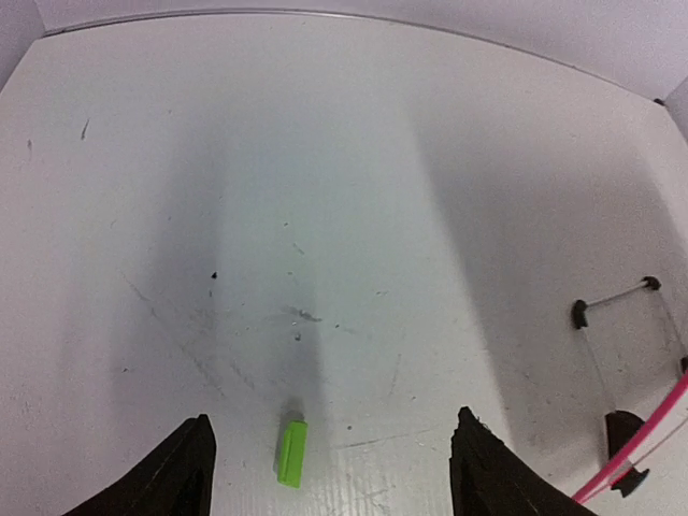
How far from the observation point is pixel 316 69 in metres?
0.335

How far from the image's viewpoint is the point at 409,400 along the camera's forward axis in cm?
21.8

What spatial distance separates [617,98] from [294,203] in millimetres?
588

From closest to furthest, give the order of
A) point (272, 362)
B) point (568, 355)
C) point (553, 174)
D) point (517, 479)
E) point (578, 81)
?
point (517, 479), point (272, 362), point (568, 355), point (553, 174), point (578, 81)

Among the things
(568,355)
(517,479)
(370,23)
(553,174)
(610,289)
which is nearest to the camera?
(517,479)

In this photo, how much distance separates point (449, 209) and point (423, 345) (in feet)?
0.375

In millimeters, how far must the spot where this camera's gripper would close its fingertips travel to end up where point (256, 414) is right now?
127

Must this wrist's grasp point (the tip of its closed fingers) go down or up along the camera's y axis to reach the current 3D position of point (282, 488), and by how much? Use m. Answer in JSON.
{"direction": "down", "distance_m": 0.089}

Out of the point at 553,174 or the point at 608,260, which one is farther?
the point at 553,174

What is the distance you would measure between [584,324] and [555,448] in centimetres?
10.6

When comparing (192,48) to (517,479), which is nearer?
(517,479)

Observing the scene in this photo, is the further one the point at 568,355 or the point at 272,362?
the point at 568,355

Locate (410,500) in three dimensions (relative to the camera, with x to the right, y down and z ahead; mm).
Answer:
(47, 156, 190)

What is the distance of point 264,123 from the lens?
29.3 centimetres

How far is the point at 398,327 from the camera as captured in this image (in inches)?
9.36

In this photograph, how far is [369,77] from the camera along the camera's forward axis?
340mm

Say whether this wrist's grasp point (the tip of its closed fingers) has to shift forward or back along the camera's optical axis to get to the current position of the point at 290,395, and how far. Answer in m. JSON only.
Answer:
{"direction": "forward", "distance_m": 0.116}

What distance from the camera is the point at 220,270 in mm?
235

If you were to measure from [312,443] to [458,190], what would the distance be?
0.737ft

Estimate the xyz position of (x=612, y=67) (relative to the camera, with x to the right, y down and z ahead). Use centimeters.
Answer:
(51.3, -34.0, 48.2)

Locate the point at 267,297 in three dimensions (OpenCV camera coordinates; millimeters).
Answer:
(-44, 30, 233)

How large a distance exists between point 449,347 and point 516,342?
0.057m

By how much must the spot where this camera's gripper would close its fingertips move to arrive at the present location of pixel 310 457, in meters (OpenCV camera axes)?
(-0.015, 0.071, 0.102)

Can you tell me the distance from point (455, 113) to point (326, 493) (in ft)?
1.134

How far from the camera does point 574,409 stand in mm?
228

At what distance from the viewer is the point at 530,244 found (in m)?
0.284

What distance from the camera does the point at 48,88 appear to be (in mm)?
285
